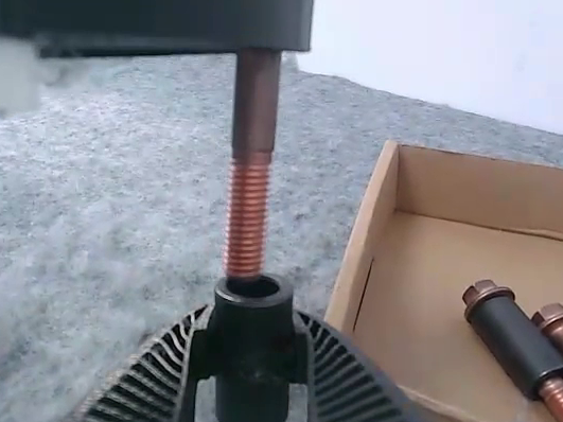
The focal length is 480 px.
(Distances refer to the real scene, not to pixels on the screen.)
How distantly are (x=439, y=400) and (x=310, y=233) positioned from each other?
10.9cm

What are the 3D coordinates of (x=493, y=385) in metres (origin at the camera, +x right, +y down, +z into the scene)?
(0.078, 0.064, 0.174)

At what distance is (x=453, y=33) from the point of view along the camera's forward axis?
16.02 inches

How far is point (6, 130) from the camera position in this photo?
1.148 ft

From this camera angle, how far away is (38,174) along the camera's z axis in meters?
0.294

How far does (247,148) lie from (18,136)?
30.2 centimetres

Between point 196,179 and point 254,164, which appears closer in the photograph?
point 254,164

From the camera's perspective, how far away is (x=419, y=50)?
430 millimetres

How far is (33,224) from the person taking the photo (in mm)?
250

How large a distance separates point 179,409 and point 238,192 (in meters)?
0.046

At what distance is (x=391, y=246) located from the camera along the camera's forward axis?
24.7 centimetres

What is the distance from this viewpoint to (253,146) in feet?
0.339

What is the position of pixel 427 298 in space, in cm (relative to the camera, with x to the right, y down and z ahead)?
(6.5, 3.9, 21.3)

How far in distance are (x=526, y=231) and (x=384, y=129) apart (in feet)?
0.509

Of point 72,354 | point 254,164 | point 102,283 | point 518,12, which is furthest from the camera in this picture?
point 518,12

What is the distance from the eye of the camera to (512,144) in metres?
0.367

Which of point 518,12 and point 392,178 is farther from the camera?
point 518,12

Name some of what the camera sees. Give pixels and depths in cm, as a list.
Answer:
- black sleeve (251, 358): 10.7 cm
